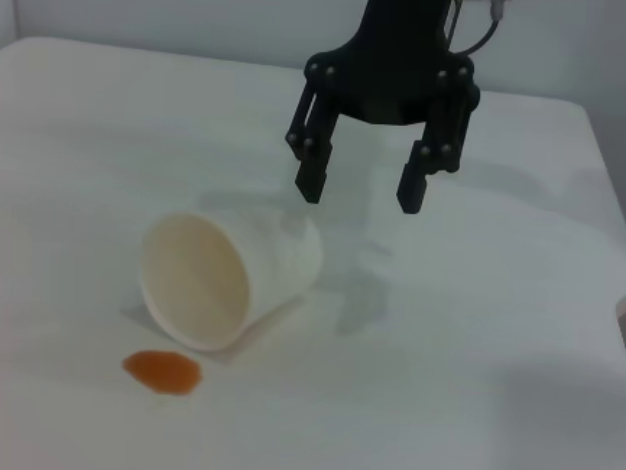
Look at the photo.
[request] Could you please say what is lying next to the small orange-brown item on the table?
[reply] A white cup is lying on its side next to the orange-brown item.
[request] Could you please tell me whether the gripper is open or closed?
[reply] The gripper is open.
[request] How far does the camera sit from the white paper cup @ (226, 276) (cm)? Roughly is fine. Say it as you would aloud.
[reply] Forty-six centimetres.
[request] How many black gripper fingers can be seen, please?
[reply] Two fingers
